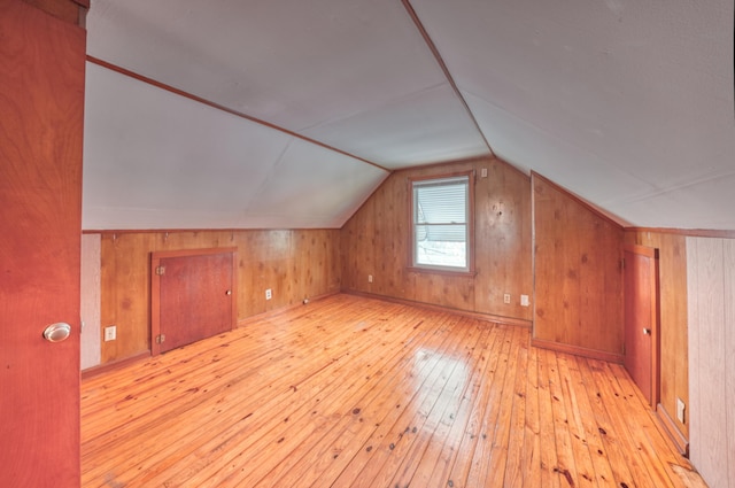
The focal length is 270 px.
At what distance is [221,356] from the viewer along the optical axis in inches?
104

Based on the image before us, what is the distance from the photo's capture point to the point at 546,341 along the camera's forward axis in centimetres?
278

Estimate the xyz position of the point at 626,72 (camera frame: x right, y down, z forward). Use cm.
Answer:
(67, -44, 70)

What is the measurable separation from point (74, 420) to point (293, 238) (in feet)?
11.2

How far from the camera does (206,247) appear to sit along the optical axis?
3096 mm

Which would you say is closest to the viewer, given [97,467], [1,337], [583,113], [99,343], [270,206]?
[1,337]

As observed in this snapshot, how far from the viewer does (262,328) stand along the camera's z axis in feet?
11.1

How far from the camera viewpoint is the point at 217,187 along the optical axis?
255cm

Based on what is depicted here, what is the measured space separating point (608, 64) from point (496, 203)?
3038 millimetres

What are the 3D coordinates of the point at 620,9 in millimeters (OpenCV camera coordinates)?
(511, -473, 547)

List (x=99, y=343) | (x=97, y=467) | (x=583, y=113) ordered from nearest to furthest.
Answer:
(x=583, y=113) < (x=97, y=467) < (x=99, y=343)

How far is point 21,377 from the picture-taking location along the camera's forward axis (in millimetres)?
757

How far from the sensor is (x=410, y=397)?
6.62ft

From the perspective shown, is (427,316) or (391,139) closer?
(391,139)

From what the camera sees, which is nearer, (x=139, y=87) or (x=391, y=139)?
(x=139, y=87)

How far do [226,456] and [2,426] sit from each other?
103 centimetres

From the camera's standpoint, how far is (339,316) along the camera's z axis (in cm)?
385

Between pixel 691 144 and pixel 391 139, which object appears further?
pixel 391 139

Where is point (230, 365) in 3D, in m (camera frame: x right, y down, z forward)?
(-1.25, 1.11, 2.47)

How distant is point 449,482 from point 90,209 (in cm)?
299

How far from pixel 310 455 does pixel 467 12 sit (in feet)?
7.06

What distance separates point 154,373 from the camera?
233cm

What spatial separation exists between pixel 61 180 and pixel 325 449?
1688 millimetres
